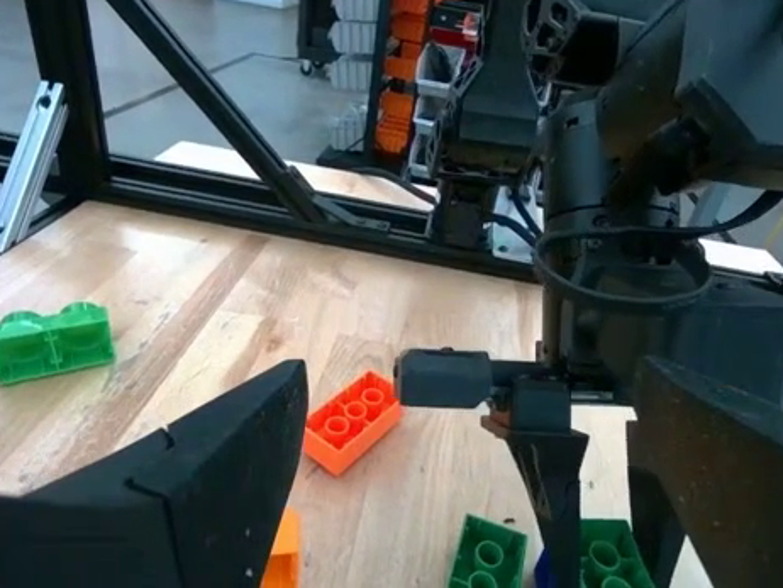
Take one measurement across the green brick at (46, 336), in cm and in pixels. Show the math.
Physical span ≈ 3.5 cm
Endpoints: (42, 316), (55, 373)
Span in pixels = √((55 - 42)² + (373 - 316)²) = 58 px
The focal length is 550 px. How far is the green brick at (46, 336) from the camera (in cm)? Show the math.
Depth = focal length × physical span / span in pixels = 550 × 3.5 / 58 = 33.2 cm
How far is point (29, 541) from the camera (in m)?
0.04
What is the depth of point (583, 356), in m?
0.21
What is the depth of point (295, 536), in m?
0.24
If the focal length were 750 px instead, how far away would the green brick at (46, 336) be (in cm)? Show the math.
Depth = focal length × physical span / span in pixels = 750 × 3.5 / 58 = 45.3 cm
